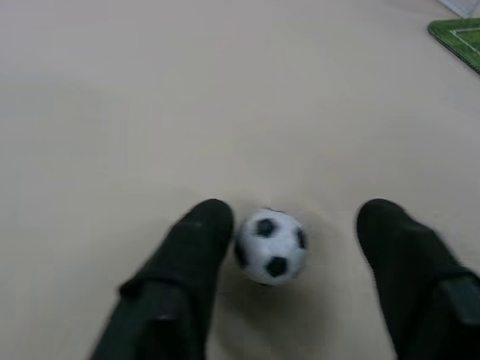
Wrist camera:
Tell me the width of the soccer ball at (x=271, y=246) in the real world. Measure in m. Around 0.023 meters
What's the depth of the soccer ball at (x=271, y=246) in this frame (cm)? Around 9.1 centimeters
